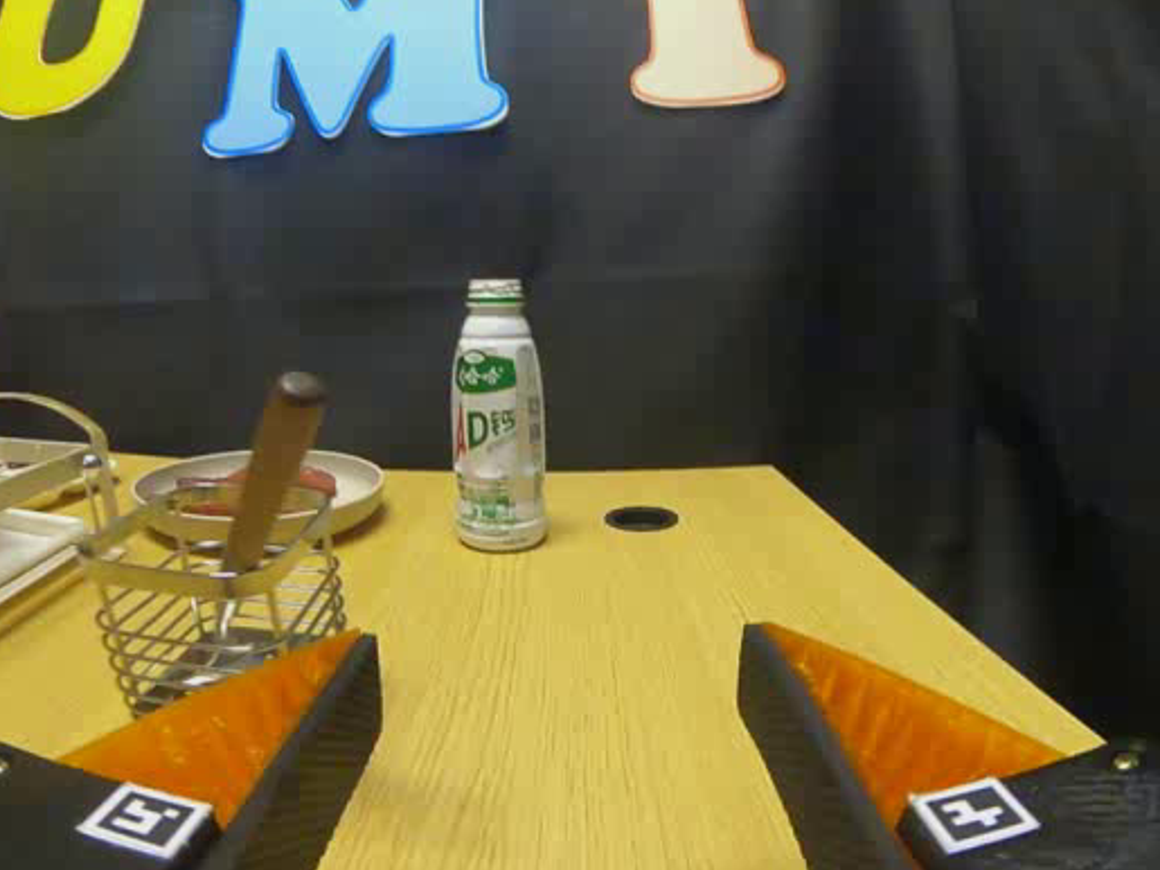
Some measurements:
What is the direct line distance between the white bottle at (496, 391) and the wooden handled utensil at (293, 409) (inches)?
11.9

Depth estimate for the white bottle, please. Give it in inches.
18.5

